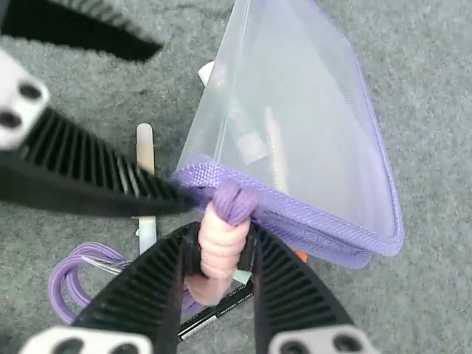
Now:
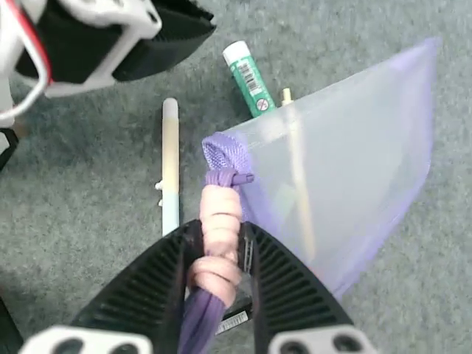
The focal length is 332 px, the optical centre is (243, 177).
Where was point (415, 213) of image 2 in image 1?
[404, 227]
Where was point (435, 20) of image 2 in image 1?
[420, 26]
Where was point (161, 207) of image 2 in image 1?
[138, 237]
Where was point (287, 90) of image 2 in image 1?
[268, 109]
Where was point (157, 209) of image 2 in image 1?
[134, 239]
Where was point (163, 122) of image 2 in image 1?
[137, 148]
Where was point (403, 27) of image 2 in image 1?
[386, 36]
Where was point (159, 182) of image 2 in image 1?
hidden
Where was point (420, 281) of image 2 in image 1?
[410, 297]
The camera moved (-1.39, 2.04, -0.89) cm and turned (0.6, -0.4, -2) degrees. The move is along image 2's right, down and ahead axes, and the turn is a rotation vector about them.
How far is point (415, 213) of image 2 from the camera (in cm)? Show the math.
Match in image 1: (404, 227)
Lens distortion: small
Corrected for the turn = (404, 227) rotated by (-0.6, 0.4, 2) degrees = (405, 236)
Parallax in y = 236 - 213 = 23 px
Pixels from centre = 236 - 177 = 59 px
Depth = (focal length · move down - pixels from centre · move ahead) / parallax = (332 · 2.04 - 59 · (-0.89)) / 23 = (677.28 - (-52.51)) / 23 = 729.79 / 23 = 31.7 cm
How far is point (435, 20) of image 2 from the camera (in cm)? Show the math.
Match in image 1: (420, 26)
Lens distortion: small
Corrected for the turn = (420, 26) rotated by (-0.6, 0.4, 2) degrees = (427, 36)
Parallax in y = 36 - 20 = 16 px
Pixels from centre = 36 - 177 = -141 px
Depth = (focal length · move down - pixels from centre · move ahead) / parallax = (332 · 2.04 - (-141) · (-0.89)) / 16 = (677.28 - 125.49) / 16 = 551.79 / 16 = 34.5 cm
